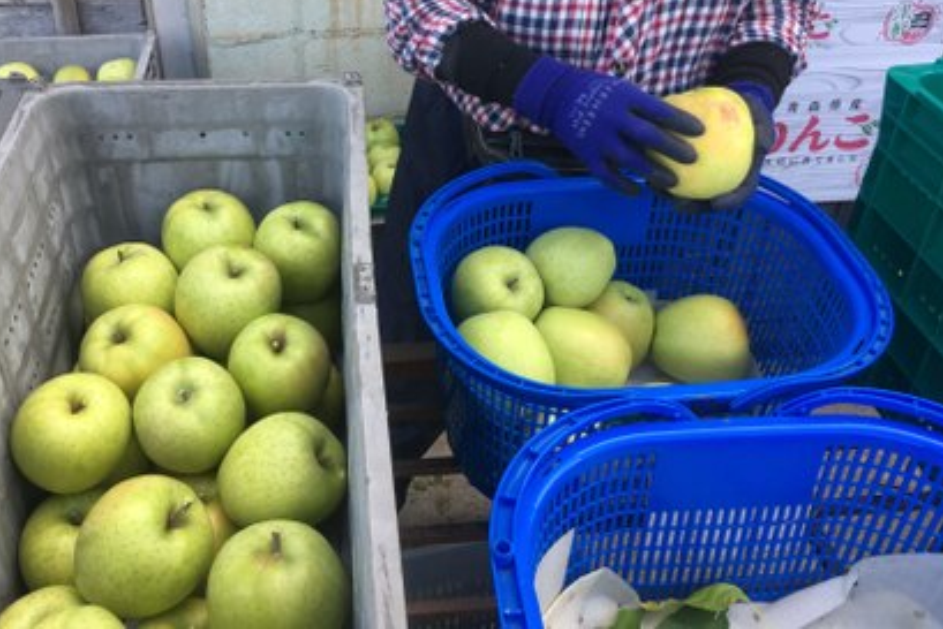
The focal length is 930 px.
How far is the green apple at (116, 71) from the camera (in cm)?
178.0
